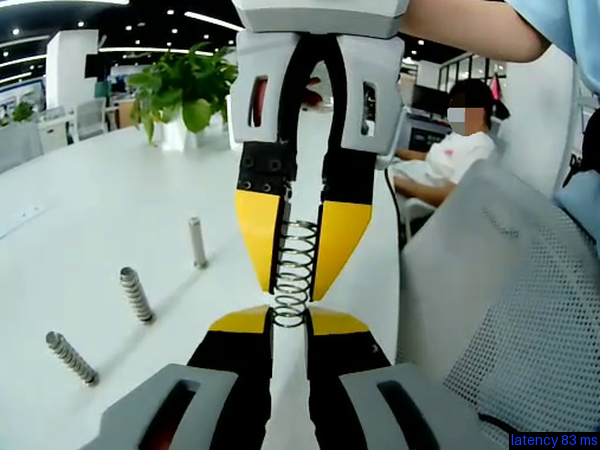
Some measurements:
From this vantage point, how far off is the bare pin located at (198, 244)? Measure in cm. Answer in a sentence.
Measured from the camera, the bare pin located at (198, 244) is 24 cm away.

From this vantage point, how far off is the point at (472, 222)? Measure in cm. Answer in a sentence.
The point at (472, 222) lies at roughly 21 cm from the camera.

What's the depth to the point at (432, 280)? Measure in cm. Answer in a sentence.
Judging by eye, the point at (432, 280) is 23 cm from the camera.

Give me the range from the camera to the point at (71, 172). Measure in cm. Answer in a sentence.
From the viewpoint of this photo, the point at (71, 172) is 44 cm away.

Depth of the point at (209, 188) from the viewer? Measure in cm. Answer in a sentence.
The camera sees the point at (209, 188) at a depth of 42 cm.

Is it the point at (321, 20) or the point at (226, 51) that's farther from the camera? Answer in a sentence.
Checking the point at (321, 20) against the point at (226, 51), the farther from the camera turns out to be the point at (226, 51).

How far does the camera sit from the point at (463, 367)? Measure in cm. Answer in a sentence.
The distance between the lens and the point at (463, 367) is 15 cm.

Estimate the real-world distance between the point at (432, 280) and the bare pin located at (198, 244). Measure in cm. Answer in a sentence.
The distance separating the point at (432, 280) and the bare pin located at (198, 244) is roughly 24 cm.

